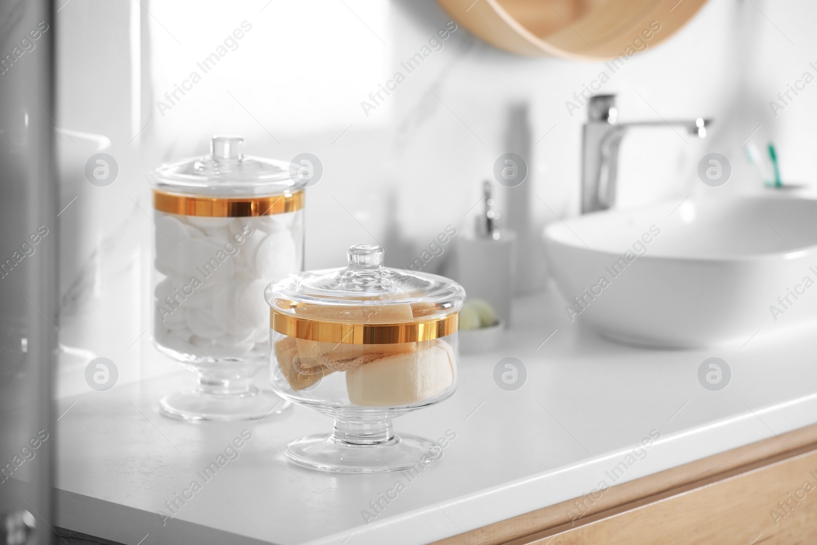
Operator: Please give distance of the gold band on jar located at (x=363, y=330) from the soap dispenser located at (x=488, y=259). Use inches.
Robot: roughly 18.9 inches
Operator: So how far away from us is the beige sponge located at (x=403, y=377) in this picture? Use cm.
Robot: The camera is 98.1 centimeters from the beige sponge located at (x=403, y=377).
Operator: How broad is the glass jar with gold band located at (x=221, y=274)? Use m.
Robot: It measures about 0.124 meters.
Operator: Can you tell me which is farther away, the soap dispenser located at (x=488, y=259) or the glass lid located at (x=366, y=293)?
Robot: The soap dispenser is farther.
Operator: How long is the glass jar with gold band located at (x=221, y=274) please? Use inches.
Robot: Maybe 9.4 inches.
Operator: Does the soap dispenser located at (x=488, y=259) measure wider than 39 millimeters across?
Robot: yes
